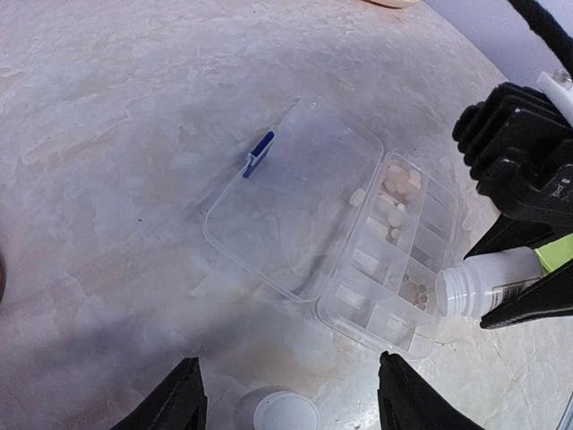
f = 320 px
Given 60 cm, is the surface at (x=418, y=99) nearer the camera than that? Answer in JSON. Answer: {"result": true}
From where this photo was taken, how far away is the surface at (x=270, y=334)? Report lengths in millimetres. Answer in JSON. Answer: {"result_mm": 146}
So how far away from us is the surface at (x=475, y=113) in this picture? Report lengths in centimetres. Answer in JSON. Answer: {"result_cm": 7}
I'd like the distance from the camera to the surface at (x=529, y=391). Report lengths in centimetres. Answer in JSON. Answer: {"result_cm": 17}
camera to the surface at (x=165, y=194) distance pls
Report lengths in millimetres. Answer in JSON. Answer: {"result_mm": 164}
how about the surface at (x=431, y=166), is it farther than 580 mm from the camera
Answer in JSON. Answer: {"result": false}
